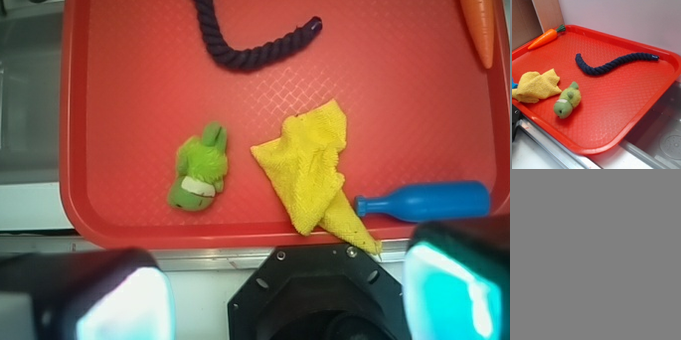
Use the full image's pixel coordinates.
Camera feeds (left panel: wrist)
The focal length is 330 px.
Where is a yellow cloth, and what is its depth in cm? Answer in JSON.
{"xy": [313, 164], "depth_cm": 25.8}
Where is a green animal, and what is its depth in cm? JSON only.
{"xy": [199, 170], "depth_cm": 26.4}
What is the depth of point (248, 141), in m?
0.296
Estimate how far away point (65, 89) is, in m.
0.284
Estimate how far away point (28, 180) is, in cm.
29.5
